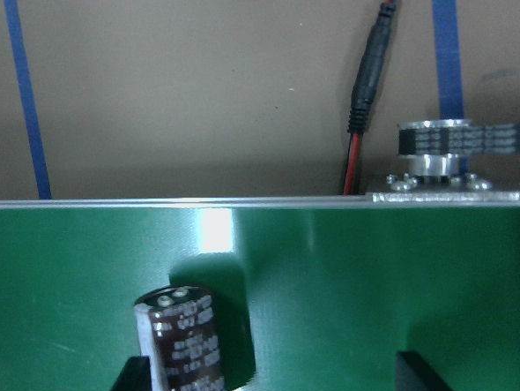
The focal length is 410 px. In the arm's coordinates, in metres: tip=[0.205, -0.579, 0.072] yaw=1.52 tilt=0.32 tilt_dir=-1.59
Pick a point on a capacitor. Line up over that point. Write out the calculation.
Capacitor: at (178, 337)
Where the gripper would land: (274, 356)
Offset right in the picture ≈ -0.033 m
Offset up in the picture ≈ 0.012 m
Picture right, in the arm's axes = (cos(yaw), sin(yaw)) = (cos(1.52), sin(1.52)) = (0.051, 0.999)
Picture up, in the arm's axes = (-sin(yaw), cos(yaw)) = (-0.999, 0.051)
Move = offset right * picture right + offset up * picture up = -0.033 * (0.051, 0.999) + 0.012 * (-0.999, 0.051) = (-0.014, -0.032) m
Target = tip + move = (0.205, -0.579) + (-0.014, -0.032) = (0.191, -0.611) m
Distance to move = sqrt((-0.014)^2 + (-0.032)^2) = 0.035 m
Already lined up (within 0.02 m)? 0.035 >= 0.02, so no
